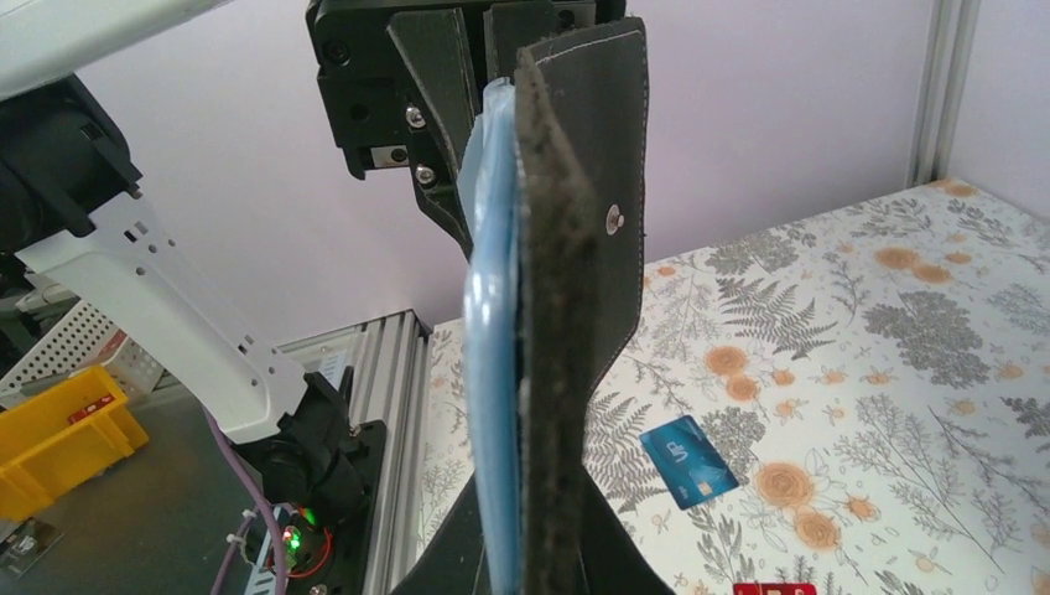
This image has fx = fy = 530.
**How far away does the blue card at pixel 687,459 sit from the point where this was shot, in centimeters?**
46.7 centimeters

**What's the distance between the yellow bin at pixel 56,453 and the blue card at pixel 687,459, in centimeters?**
71.5 centimeters

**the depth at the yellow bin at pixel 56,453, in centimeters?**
62.1 centimeters

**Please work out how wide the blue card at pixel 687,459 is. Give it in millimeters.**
53 millimeters

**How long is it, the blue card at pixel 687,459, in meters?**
0.079 meters

